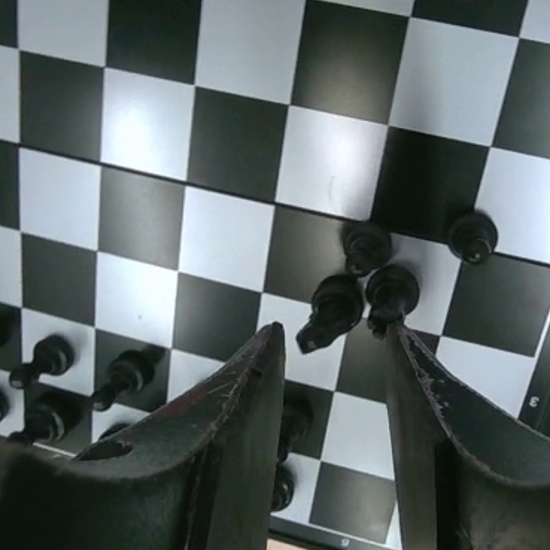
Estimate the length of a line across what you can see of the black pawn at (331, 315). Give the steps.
Actual span: about 1.5 cm
Edges: (312, 308), (354, 325)
Span in pixels = sqrt((354 - 312)^2 + (325 - 308)^2) = 45 px
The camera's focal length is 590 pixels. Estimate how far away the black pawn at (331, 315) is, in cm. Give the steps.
Depth = focal length * actual span / span in pixels = 590 * 1.5 / 45 = 19.7 cm
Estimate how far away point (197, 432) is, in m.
0.080
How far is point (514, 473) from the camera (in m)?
0.062
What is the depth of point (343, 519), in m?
0.230
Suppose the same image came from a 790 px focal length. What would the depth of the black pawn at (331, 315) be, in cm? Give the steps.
Depth = focal length * actual span / span in pixels = 790 * 1.5 / 45 = 26.3 cm
